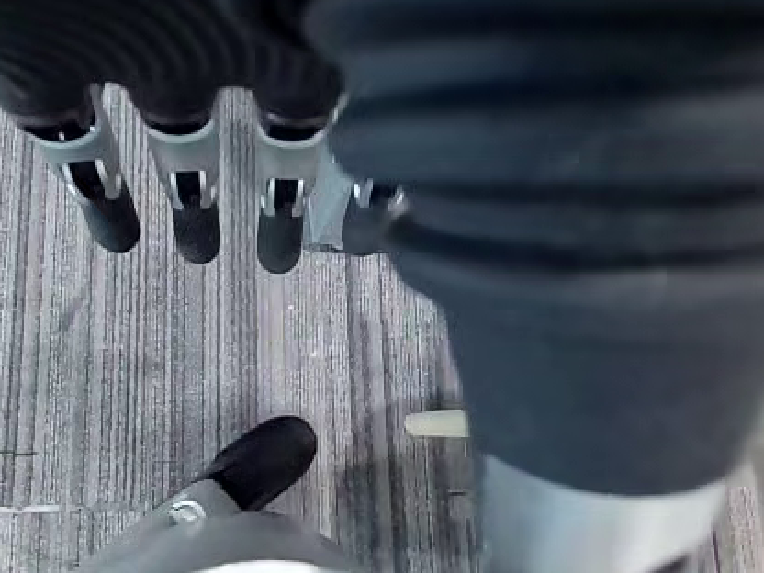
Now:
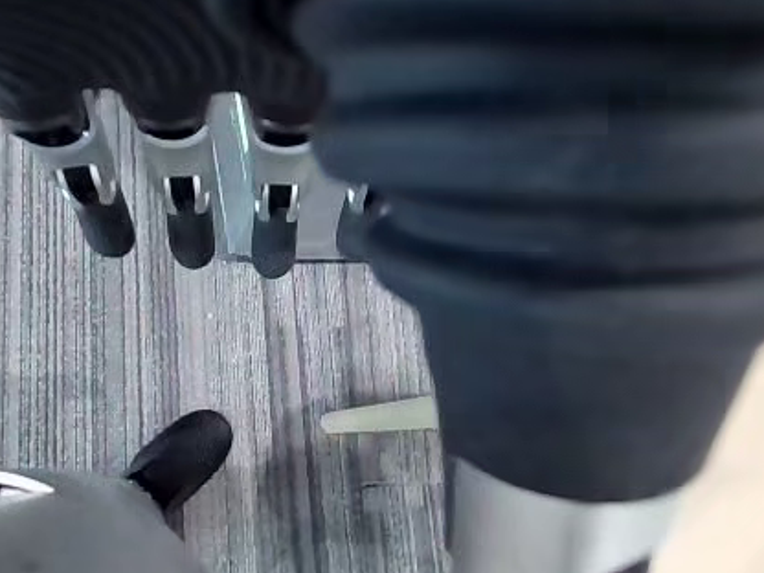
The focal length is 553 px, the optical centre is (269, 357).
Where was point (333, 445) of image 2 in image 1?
[418, 448]
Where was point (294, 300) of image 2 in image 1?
[380, 292]
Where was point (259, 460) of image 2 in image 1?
[338, 459]
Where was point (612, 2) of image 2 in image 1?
on the gripper
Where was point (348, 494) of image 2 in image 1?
[432, 501]
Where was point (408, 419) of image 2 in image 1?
hidden
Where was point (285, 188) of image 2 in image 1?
on the gripper
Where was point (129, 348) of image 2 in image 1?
[209, 340]
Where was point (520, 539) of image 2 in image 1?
on the gripper
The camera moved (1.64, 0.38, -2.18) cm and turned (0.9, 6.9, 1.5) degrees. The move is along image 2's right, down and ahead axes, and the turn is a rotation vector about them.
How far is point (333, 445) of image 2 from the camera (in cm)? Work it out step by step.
Same point in image 1: (418, 448)
Lens distortion: small
Corrected for the turn = (418, 448) rotated by (-0.9, -6.9, -1.5) degrees = (351, 452)
Shift in x = 351 - 333 = 18 px
Pixels from centre = 351 - 269 = 82 px
Depth = (focal length · move right - pixels from centre · move ahead) / shift = (553 · 1.64 - 82 · (-2.18)) / 18 = (906.92 - (-178.76)) / 18 = 1085.68 / 18 = 60.3 cm
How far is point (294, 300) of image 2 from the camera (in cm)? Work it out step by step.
Same point in image 1: (380, 292)
Lens distortion: small
Corrected for the turn = (380, 292) rotated by (-0.9, -6.9, -1.5) degrees = (310, 300)
Shift in x = 310 - 294 = 16 px
Pixels from centre = 310 - 269 = 41 px
Depth = (focal length · move right - pixels from centre · move ahead) / shift = (553 · 1.64 - 41 · (-2.18)) / 16 = (906.92 - (-89.38)) / 16 = 996.3 / 16 = 62.3 cm
